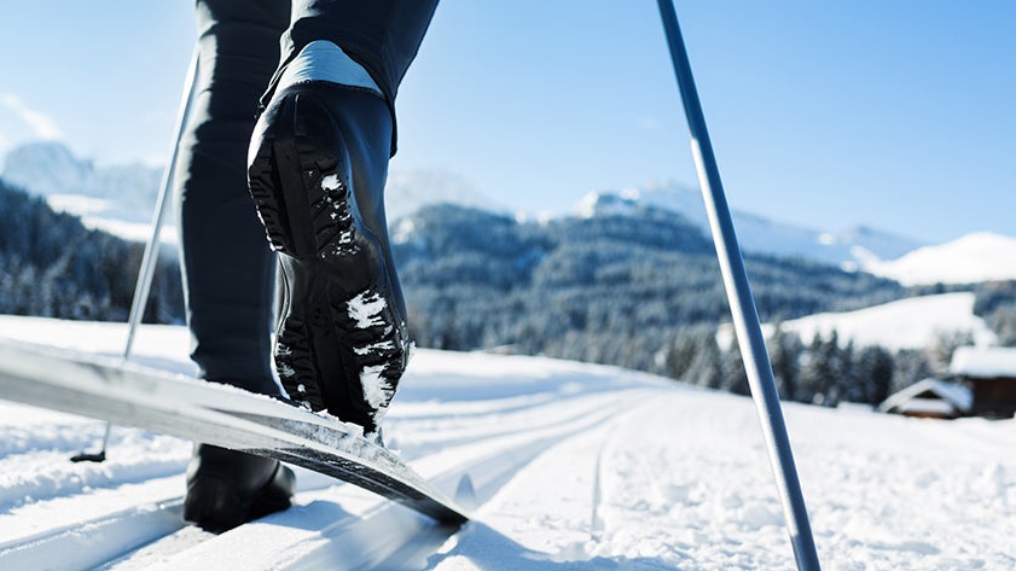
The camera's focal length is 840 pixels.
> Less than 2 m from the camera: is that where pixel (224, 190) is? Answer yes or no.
yes
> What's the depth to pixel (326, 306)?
approx. 1.19 m
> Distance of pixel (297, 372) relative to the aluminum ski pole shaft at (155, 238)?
approx. 0.30 m
